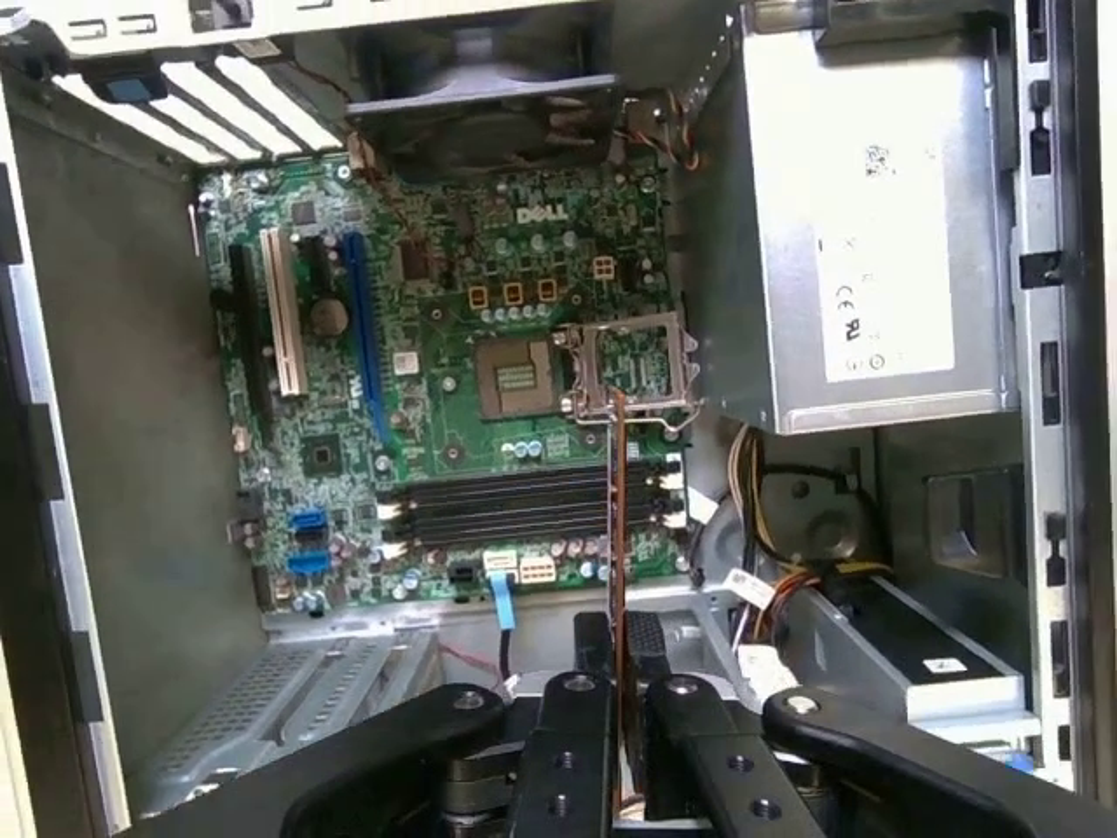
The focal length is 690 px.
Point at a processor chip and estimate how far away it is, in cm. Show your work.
Pixel: (513, 365)
Opposite edges: (513, 339), (520, 415)
Size in pixels = √((520 − 513)² + (415 − 339)²) = 76 px
Physical size ≈ 4.1 cm
Depth = focal length × physical size / size in pixels = 690 × 4.1 / 76 = 37.2 cm
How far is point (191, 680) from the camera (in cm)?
31.9
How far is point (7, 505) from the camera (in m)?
0.22
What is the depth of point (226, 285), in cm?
36.7
